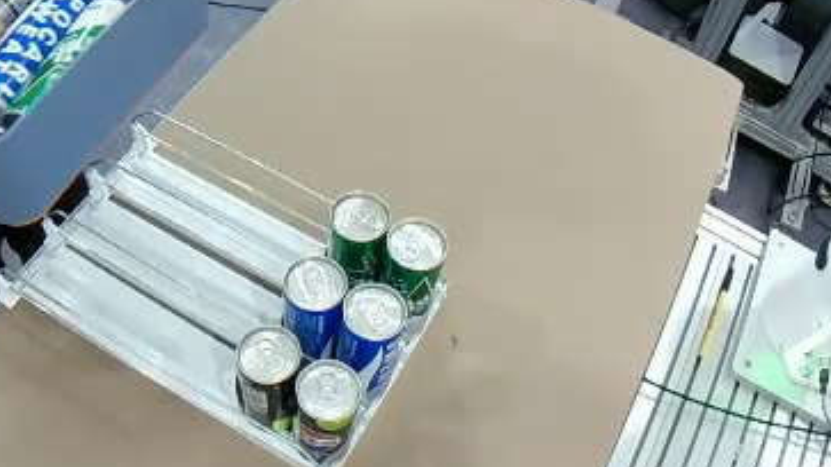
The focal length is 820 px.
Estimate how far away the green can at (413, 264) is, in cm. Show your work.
Actual size ≈ 7.6 cm
Opposite edges: (409, 307), (419, 221)
Size in the image = √((419 - 409)² + (307 - 221)²) = 87 px
Distance from the camera = focal length · actual size / size in the image = 820 · 7.6 / 87 = 71.6 cm
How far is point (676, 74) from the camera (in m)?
1.018
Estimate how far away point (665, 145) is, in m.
0.950
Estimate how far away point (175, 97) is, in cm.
211.0
